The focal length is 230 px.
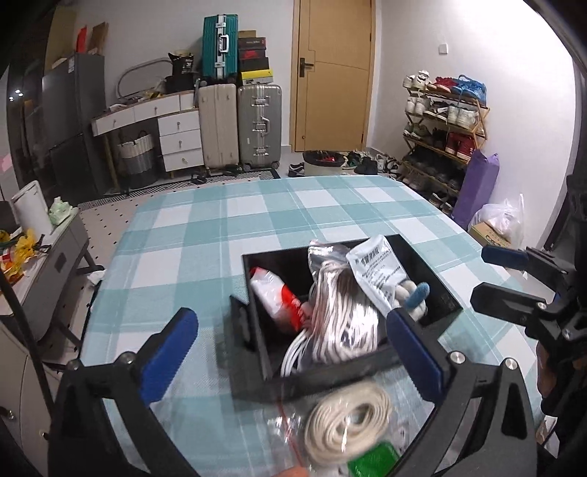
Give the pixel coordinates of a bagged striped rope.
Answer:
(341, 316)

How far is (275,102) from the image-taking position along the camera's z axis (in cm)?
149.2

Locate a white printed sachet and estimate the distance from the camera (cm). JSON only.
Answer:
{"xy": [378, 272], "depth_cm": 20.2}

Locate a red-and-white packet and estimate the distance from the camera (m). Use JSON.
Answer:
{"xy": [279, 297], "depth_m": 0.184}

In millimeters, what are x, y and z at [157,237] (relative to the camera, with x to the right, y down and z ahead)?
(-231, -11, 338)

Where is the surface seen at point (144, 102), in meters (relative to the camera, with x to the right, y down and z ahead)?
(-1.128, -1.082, 1.187)

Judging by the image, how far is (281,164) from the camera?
6.330 feet

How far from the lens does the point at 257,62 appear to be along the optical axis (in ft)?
4.458

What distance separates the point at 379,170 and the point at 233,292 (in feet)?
6.380

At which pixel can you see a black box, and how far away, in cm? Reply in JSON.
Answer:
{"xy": [315, 382], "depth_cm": 13.6}

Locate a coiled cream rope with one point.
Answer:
[348, 422]

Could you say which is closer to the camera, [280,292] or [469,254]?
[280,292]

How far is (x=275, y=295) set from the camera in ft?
0.608

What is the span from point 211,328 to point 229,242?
0.496 ft

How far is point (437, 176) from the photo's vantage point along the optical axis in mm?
1299

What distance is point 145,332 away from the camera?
0.199 metres

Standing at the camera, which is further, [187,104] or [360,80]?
[360,80]

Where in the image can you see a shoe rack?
[444,128]

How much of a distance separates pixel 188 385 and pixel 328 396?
12.6 centimetres

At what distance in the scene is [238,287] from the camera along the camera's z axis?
0.266 metres

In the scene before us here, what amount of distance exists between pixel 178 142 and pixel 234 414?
6.114ft

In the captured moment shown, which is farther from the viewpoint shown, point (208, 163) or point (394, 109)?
point (394, 109)

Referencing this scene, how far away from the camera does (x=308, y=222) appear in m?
0.388
